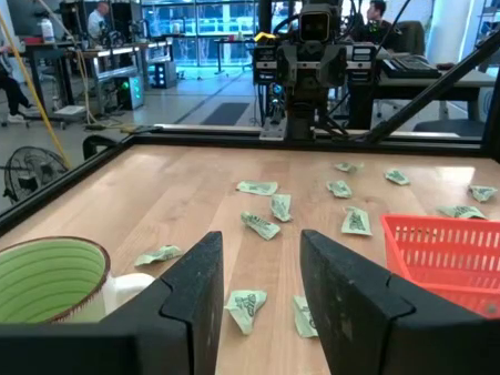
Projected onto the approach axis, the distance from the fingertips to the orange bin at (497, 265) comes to 207 millimeters.
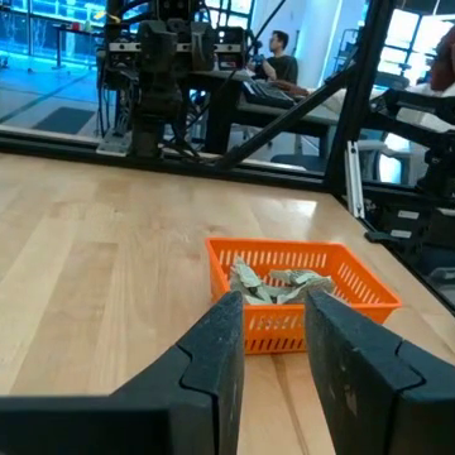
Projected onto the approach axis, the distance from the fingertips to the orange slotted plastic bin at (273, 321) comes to 177 millimeters.
